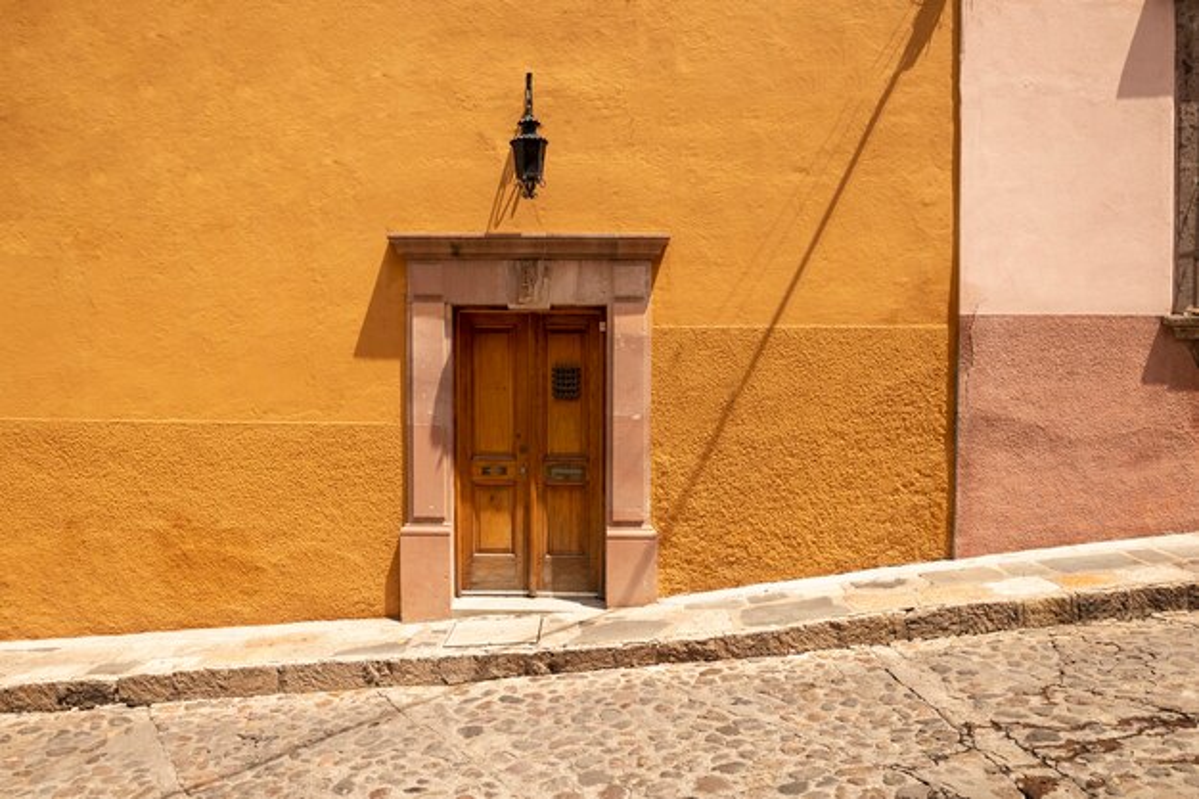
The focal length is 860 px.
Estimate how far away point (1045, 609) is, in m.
5.355
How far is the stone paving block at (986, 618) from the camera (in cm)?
534.4
